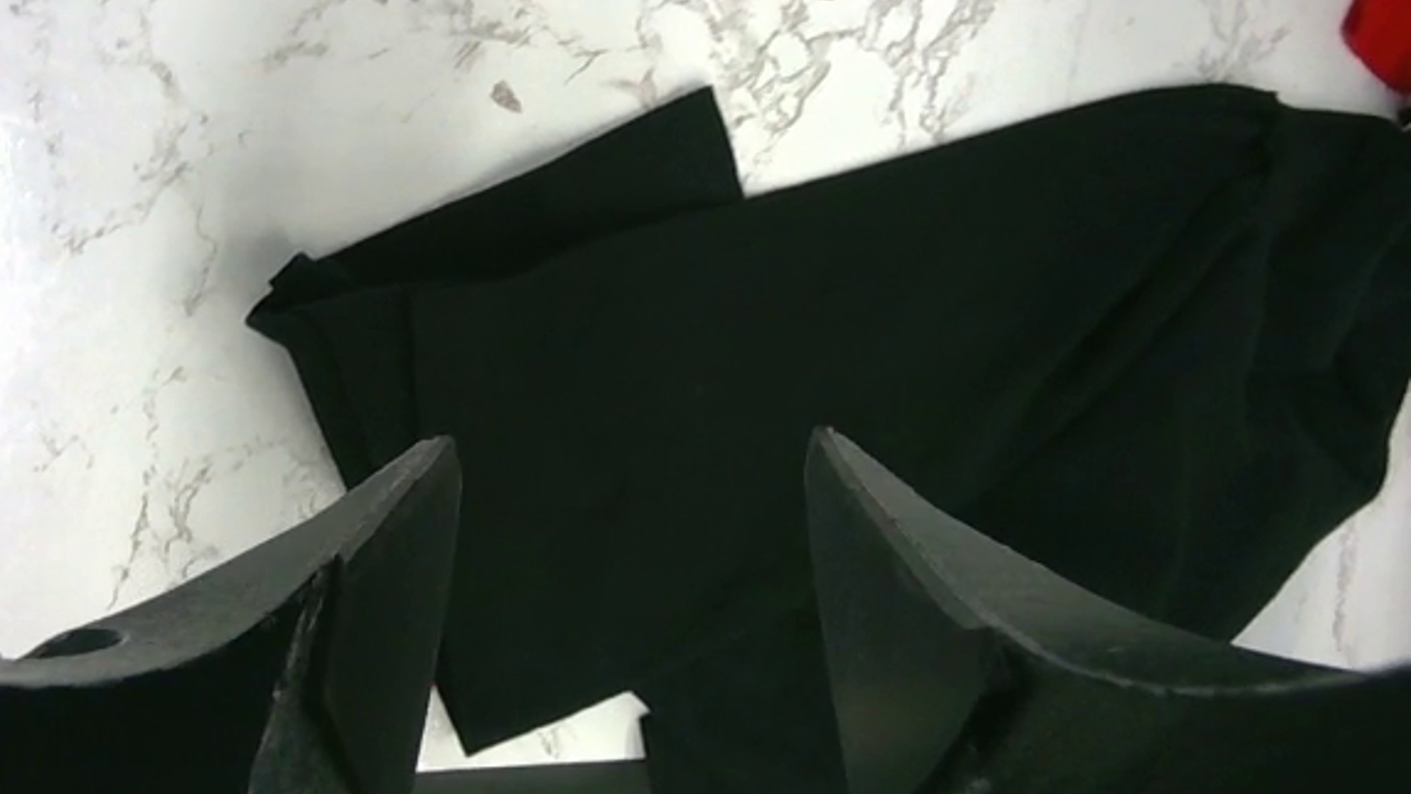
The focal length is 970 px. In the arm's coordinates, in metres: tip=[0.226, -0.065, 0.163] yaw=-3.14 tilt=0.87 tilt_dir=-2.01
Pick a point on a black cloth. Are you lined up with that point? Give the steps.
Black cloth: pixel (1112, 323)
Going straight down, the gripper lands at: (408, 352)
Gap right in the picture ~ 0.294 m
Gap up in the picture ~ -0.006 m (as if seen from straight overhead; perspective puts the point's pixel above the landing spot)
Picture right, in the arm's axes = (cos(yaw), sin(yaw)) = (cos(-3.14), sin(-3.14)) = (-1.000, -0.002)
Picture up, in the arm's axes = (-sin(yaw), cos(yaw)) = (0.002, -1.000)
Move = gap right * picture right + gap up * picture up = 0.294 * (-1.000, -0.002) + (-0.006) * (0.002, -1.000) = (-0.294, 0.005) m
New position = tip + move = (0.226, -0.065) + (-0.294, 0.005) = (-0.068, -0.060) m
Length of the move = sqrt((-0.294)**2 + 0.005**2) = 0.294 m
Lined up (within 0.02 m)? 0.294 >= 0.02, so no
